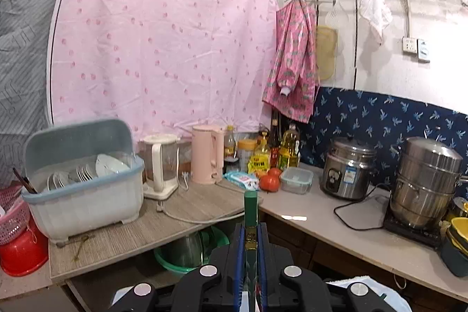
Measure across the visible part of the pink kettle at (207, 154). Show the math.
True size ≈ 14.3 cm
Opposite edges: (191, 154), (223, 155)
Size in pixels = √((223 − 191)² + (155 − 154)²) = 32 px
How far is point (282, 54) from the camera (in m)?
1.073
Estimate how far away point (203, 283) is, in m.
0.070
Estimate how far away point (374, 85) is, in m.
1.031
